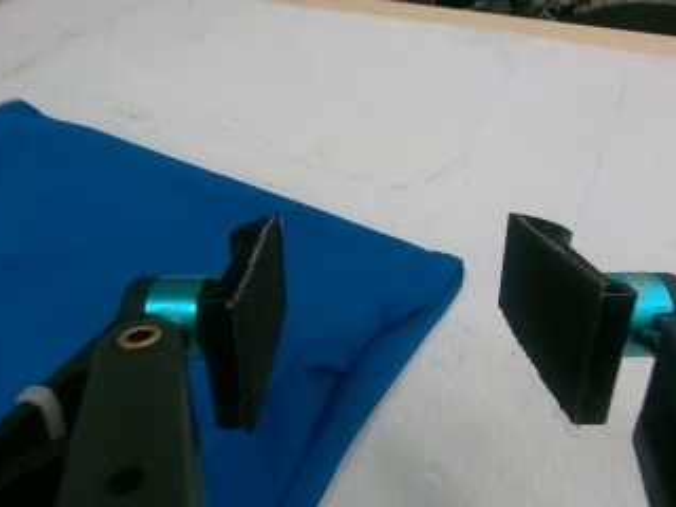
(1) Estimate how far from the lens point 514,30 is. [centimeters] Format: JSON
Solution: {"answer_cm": 35.8}
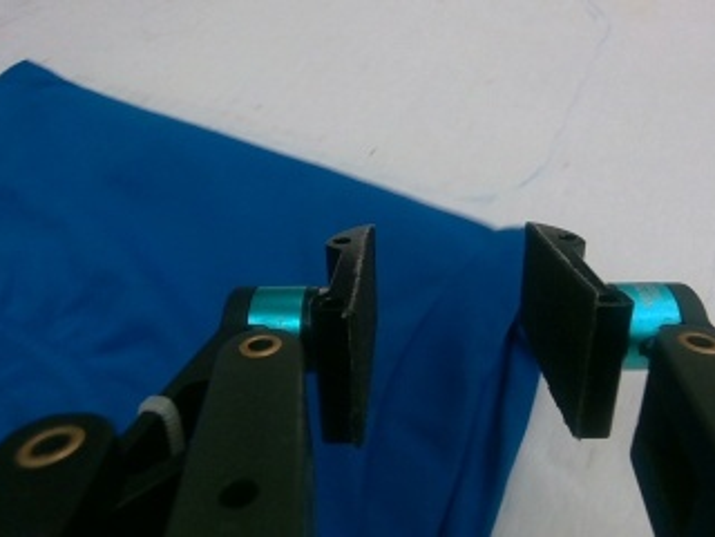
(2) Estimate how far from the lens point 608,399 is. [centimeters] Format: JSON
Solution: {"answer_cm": 8.1}
